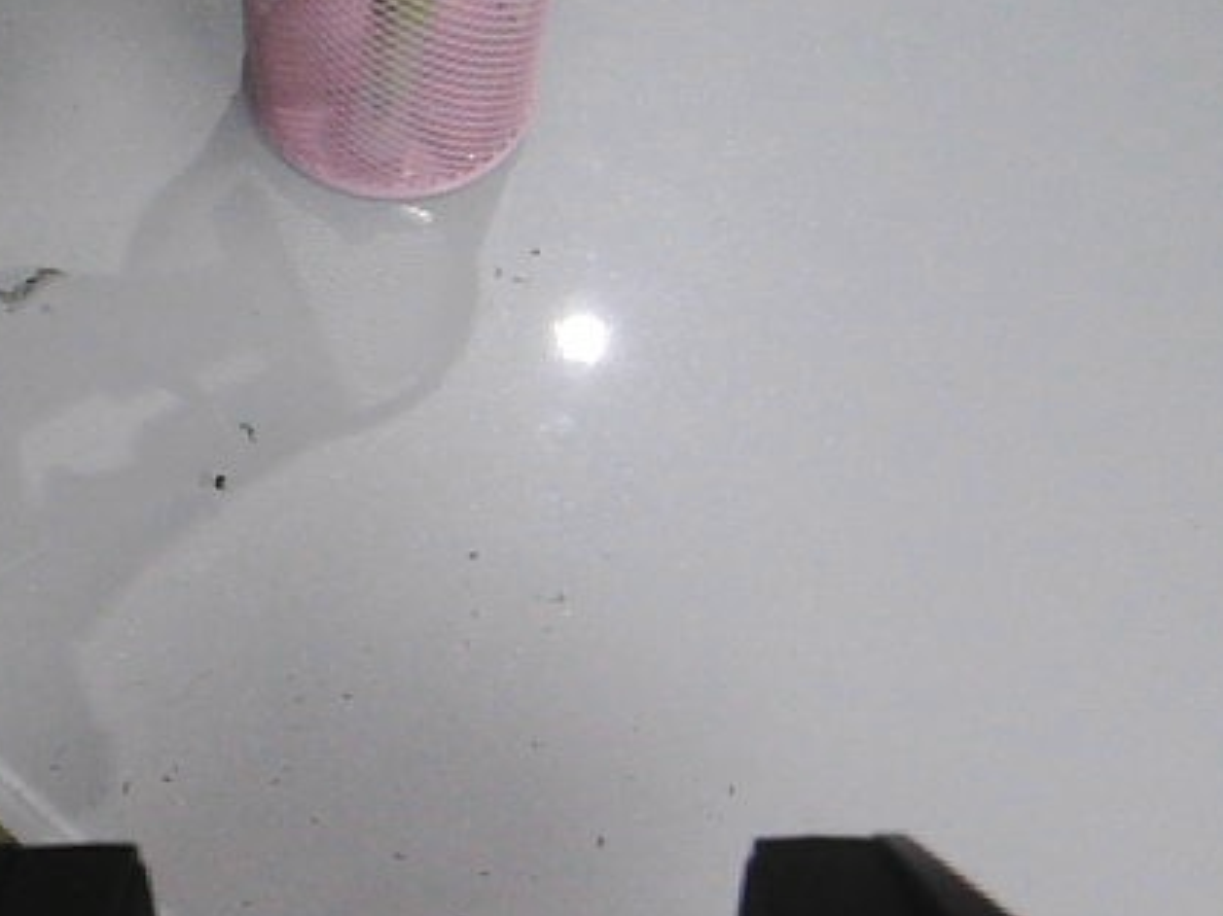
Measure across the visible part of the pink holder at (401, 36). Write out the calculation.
Real size ≈ 7.4 cm
Opposite edges: (246, 48), (538, 48)
Apparent size = 538 − 246 = 292 px
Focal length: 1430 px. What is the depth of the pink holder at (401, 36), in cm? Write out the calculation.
Distance from the camera = focal length × real size / apparent size = 1430 × 7.4 / 292 = 36.2 cm
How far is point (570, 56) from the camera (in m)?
0.416
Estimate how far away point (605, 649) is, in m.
0.346
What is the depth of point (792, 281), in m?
0.391
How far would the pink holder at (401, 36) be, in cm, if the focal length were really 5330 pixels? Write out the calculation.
Distance from the camera = focal length × real size / apparent size = 5330 × 7.4 / 292 = 135.1 cm
